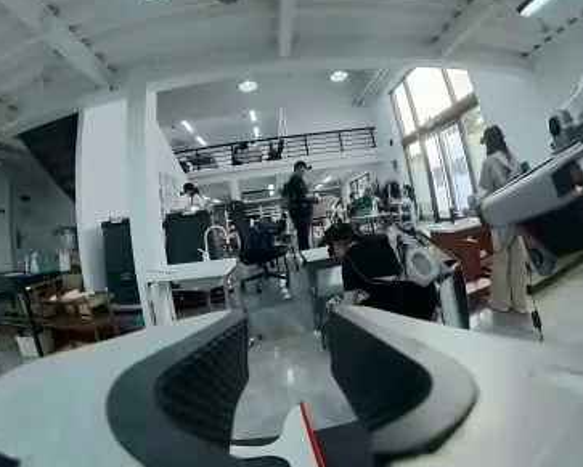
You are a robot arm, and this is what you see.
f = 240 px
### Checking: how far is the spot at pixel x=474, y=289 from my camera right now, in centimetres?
It's 217.7 cm away.

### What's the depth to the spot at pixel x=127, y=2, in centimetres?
114.2 cm from the camera.

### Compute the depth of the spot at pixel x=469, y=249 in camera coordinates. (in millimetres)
That's 1950 mm.

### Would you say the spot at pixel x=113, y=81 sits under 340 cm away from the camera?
Yes.

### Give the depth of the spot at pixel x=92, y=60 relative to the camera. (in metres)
That's 1.558 m.

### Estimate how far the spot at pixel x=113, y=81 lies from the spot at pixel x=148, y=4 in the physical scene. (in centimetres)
It's about 107.3 cm.

